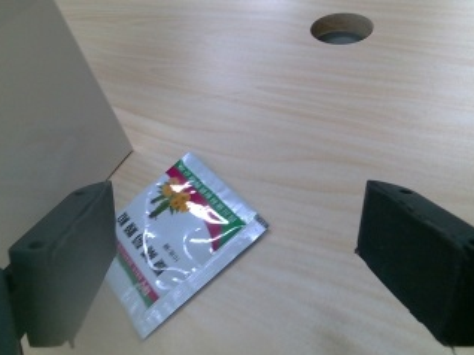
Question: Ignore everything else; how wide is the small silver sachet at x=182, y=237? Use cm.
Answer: 8 cm

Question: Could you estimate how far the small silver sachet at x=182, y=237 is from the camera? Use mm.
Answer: 173 mm

